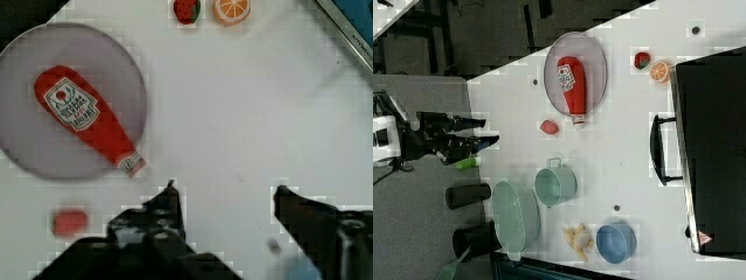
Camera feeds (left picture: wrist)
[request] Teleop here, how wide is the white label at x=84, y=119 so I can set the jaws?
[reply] about 5.2 centimeters
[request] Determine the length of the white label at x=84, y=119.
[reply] about 7.3 centimeters
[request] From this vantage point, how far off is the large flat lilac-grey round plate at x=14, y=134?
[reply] about 55.1 centimeters
